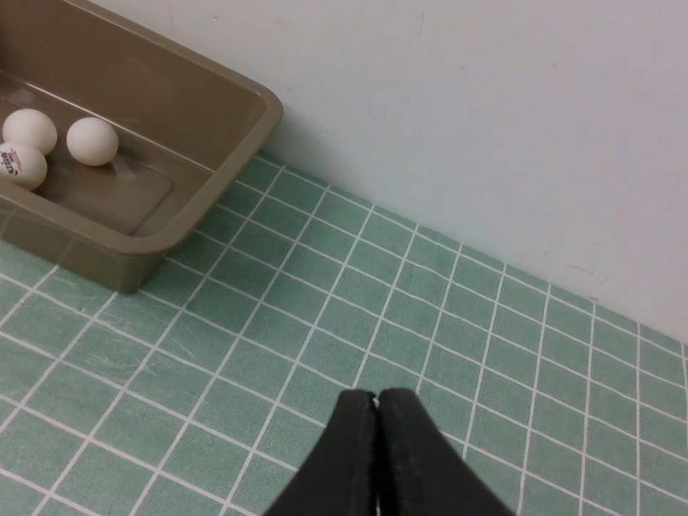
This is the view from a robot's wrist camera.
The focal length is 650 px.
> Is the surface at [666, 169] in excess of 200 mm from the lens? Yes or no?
yes
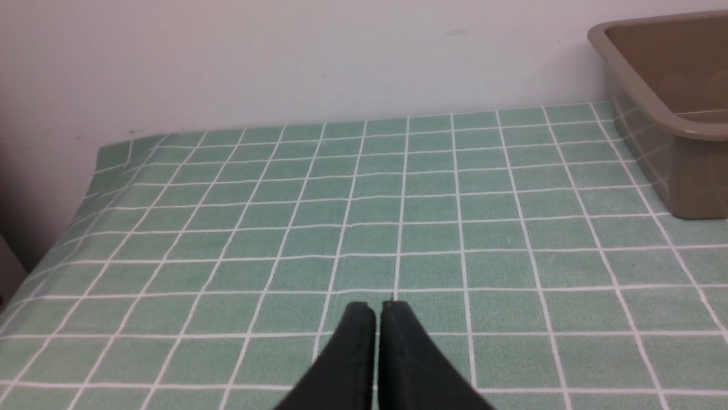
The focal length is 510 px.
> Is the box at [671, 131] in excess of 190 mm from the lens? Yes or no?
yes
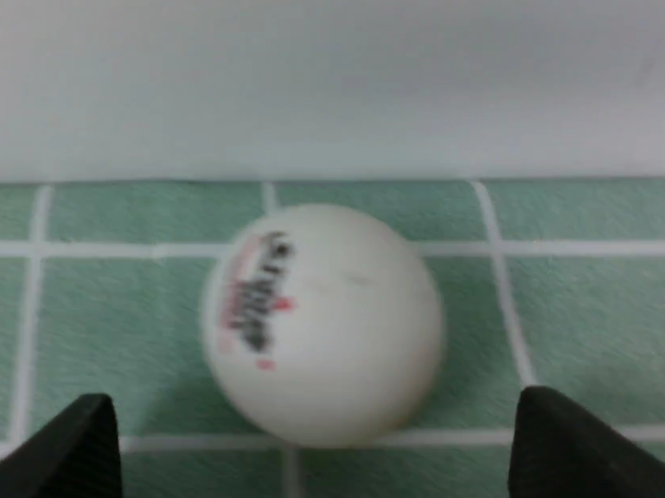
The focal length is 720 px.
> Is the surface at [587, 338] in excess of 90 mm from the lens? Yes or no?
yes
